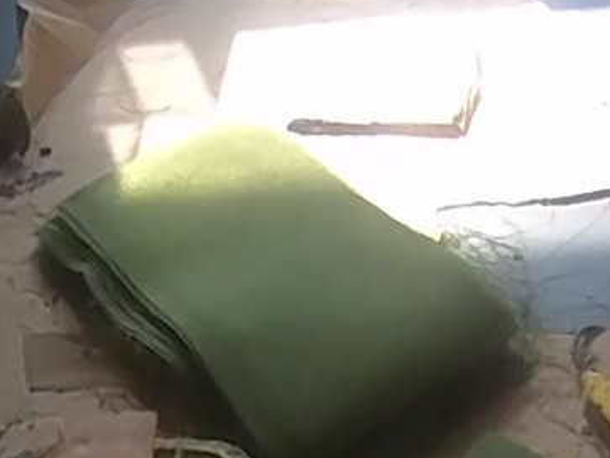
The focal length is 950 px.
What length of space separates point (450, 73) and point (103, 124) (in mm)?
569

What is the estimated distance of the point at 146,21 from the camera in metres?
1.787

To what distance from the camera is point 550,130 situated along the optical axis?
1.502 m

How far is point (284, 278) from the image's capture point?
1.116 m

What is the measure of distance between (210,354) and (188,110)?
63.7cm

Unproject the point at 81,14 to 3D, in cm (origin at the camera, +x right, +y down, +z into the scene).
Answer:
(-40.2, -38.8, 174.0)

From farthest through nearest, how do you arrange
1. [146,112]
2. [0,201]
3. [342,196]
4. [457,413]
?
1. [146,112]
2. [0,201]
3. [342,196]
4. [457,413]

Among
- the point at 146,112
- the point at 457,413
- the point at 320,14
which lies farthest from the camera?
the point at 320,14

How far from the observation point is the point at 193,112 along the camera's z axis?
1557 mm

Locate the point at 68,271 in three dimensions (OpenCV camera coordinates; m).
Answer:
(-0.305, 0.055, 1.245)

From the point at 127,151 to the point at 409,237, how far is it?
54.3 cm

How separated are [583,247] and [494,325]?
7.74 inches

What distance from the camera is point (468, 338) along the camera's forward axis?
1092 millimetres

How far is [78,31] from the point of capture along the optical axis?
1723 millimetres

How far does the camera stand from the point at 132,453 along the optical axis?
669 millimetres

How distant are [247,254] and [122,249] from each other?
0.605ft

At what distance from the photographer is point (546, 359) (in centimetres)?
109.0

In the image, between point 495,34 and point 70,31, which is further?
point 70,31

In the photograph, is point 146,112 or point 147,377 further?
point 146,112

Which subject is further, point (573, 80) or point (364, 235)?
point (573, 80)

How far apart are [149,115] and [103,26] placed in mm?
288

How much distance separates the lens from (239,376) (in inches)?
40.19

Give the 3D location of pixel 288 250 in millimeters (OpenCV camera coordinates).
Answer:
(-20, 26, 1126)
